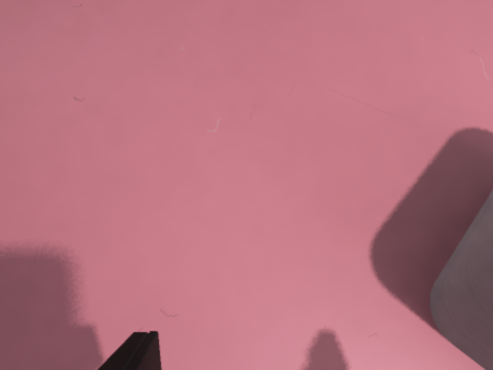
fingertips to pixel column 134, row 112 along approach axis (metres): 0.14
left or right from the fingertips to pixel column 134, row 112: left
